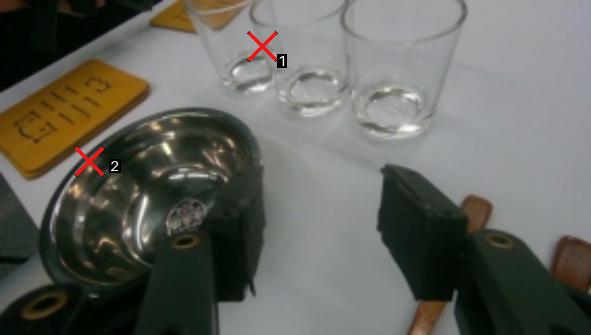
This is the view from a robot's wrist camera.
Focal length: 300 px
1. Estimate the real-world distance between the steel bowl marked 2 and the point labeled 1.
~5.8 in
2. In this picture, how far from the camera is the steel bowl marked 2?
~8.1 in
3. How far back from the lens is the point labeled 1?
~9.0 in
